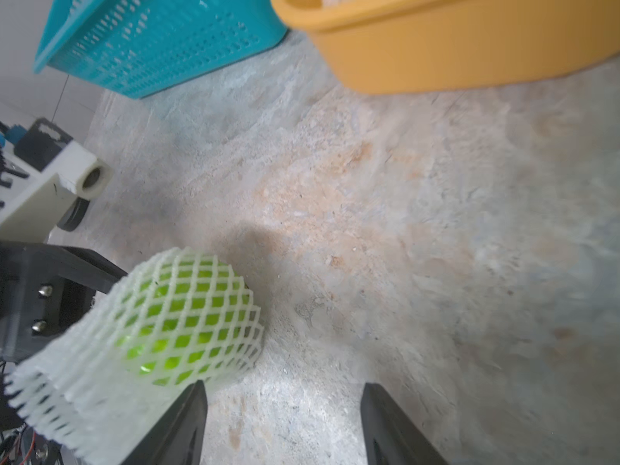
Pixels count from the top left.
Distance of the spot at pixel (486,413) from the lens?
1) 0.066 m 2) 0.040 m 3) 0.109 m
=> 3
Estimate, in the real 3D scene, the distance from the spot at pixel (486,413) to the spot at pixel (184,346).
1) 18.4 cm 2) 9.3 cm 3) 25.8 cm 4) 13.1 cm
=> 4
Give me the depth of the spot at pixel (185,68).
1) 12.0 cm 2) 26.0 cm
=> 2
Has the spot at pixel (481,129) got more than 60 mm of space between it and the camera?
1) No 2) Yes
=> 2
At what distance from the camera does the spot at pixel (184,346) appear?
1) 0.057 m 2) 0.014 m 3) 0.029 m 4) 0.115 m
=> 4
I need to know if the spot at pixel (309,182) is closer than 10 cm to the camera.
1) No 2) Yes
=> 1
